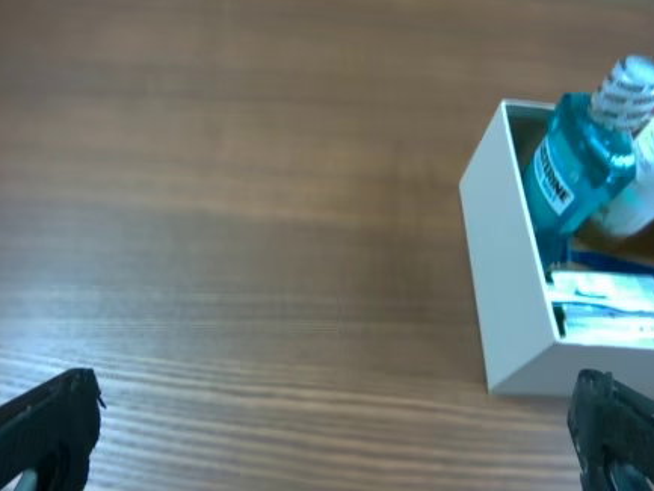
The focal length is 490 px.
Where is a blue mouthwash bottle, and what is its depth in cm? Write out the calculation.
Location: (580, 171)
Endpoints: (545, 137), (632, 181)
Size in pixels = √((632 − 545)² + (181 − 137)²) = 97 px
Actual size ≈ 6.3 cm
Distance = focal length × actual size / size in pixels = 490 × 6.3 / 97 = 31.8 cm
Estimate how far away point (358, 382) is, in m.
0.337
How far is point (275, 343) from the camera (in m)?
0.346
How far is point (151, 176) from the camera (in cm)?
41.5
